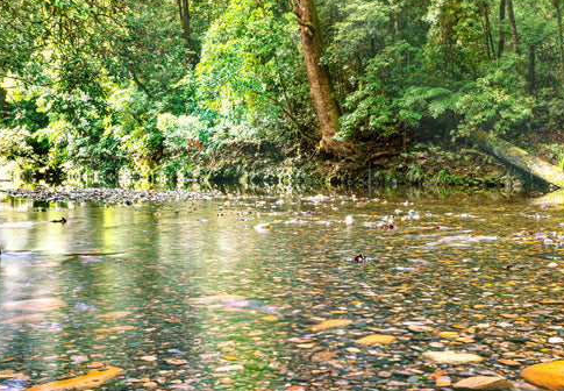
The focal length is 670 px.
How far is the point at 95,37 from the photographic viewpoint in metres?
6.44

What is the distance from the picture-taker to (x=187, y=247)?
6.32 m

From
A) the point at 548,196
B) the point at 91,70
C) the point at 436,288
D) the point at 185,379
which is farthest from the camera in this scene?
the point at 548,196

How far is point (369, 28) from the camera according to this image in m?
14.6

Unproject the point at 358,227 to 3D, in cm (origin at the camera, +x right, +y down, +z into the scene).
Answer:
(85, 35, 737)

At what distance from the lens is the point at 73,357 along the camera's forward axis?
282cm

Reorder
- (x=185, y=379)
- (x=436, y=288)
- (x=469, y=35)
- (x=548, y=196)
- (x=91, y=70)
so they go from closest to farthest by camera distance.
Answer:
(x=185, y=379)
(x=436, y=288)
(x=91, y=70)
(x=548, y=196)
(x=469, y=35)

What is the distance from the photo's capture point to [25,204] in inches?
553

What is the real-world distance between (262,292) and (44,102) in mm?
12196

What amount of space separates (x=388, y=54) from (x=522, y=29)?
10.8 ft

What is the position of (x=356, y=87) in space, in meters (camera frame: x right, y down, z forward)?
(1.82, -2.61, 16.19)

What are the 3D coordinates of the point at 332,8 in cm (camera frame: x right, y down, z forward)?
(117, -431, 1544)

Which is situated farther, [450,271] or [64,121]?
[64,121]

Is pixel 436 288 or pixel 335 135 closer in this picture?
pixel 436 288

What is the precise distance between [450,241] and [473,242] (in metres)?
0.22

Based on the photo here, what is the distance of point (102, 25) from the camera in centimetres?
621

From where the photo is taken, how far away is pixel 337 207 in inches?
399

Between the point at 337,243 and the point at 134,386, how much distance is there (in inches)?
150

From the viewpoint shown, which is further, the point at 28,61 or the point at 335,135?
the point at 335,135

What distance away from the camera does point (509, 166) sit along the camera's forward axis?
1433cm

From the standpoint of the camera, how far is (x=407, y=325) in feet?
10.2

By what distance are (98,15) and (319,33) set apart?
10101 millimetres

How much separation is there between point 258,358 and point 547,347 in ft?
3.78
